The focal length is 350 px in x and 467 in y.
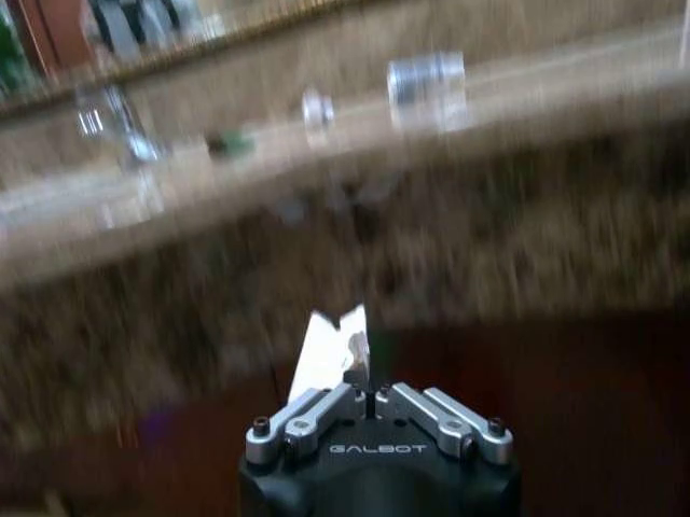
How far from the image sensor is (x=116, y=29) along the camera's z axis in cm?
135.9

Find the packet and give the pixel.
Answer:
(326, 351)
